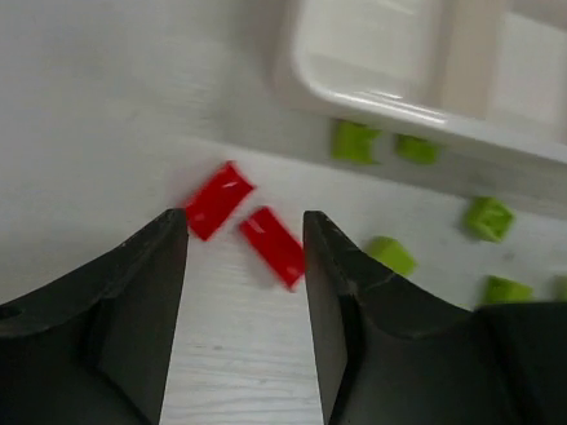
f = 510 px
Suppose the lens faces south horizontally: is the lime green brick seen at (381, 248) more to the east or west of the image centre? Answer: west
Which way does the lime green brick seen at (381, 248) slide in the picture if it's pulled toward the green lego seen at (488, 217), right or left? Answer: right
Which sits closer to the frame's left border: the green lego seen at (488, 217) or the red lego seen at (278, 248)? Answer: the red lego
